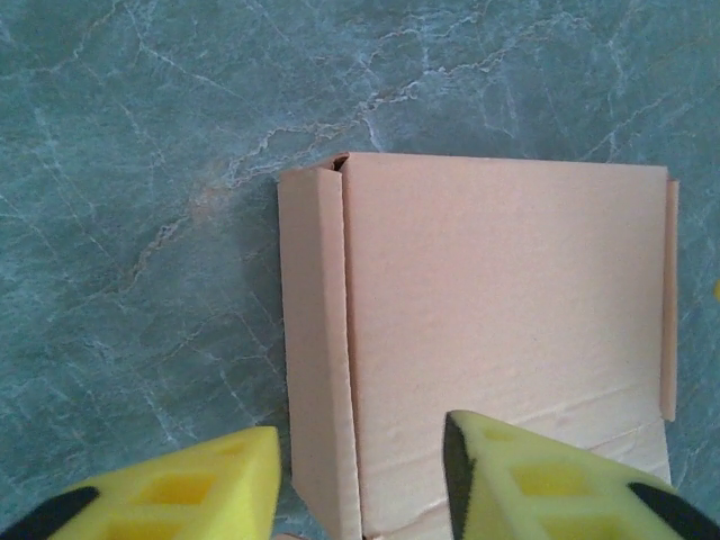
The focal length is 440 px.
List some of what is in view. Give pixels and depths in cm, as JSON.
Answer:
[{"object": "paper box", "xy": [495, 326], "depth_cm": 13.5}]

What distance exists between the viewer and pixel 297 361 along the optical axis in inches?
5.35

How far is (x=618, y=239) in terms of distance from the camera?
16.0cm

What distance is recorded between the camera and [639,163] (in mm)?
231

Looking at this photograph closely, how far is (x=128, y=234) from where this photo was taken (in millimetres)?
123

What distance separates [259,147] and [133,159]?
0.119ft

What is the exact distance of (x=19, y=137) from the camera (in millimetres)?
111

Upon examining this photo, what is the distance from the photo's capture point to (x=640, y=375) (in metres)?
0.17

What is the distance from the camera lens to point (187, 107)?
128 mm

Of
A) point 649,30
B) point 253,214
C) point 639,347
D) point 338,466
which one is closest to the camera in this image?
point 338,466

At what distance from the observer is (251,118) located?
0.14 m

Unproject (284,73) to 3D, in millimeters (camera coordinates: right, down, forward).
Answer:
(-23, -63, 141)

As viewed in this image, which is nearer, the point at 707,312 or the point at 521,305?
the point at 521,305

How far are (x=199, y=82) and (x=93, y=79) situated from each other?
0.03 m

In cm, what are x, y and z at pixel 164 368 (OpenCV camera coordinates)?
(-5.6, 2.9, 13.0)

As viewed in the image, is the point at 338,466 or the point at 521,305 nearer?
the point at 338,466

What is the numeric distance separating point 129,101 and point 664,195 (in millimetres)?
190

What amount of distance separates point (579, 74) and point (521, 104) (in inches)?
1.67
